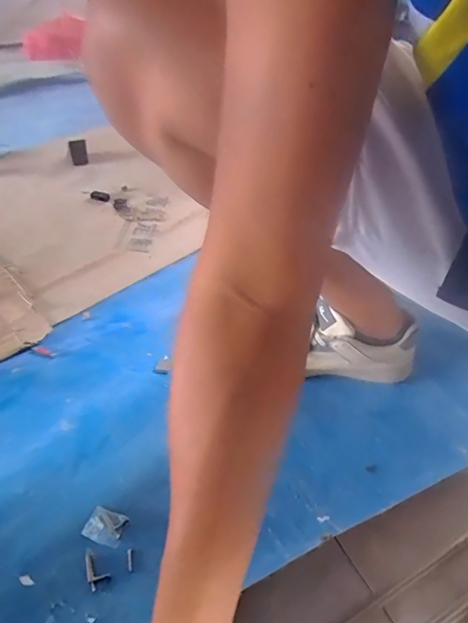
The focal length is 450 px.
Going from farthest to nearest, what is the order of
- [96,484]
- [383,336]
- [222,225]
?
[383,336]
[96,484]
[222,225]

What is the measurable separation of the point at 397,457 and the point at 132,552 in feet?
1.077

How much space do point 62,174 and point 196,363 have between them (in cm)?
84.1

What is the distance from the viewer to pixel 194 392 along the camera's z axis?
323 mm

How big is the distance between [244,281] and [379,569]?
0.365 metres

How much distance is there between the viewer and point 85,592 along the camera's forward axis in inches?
17.27

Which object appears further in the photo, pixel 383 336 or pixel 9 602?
pixel 383 336

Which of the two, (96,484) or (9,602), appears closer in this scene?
(9,602)

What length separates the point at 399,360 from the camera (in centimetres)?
61.1

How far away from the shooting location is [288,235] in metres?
0.284

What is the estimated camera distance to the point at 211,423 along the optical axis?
313 mm

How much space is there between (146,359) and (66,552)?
26.8 centimetres

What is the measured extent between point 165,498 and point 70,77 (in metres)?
1.347

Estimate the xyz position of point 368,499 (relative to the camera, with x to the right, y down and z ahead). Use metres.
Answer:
(0.152, 0.213, 0.504)

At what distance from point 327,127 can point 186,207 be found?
27.78 inches

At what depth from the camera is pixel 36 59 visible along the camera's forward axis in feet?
4.283

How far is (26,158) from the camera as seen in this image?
1.093 m

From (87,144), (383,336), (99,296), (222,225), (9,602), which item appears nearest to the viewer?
(222,225)

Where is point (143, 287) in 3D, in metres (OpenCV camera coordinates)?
(-0.156, -0.041, 0.773)

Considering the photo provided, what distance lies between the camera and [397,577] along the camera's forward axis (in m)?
0.463

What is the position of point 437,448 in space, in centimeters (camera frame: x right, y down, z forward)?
(25.6, 17.3, 56.5)

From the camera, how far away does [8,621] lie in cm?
41.9

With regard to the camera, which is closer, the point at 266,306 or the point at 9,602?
the point at 266,306
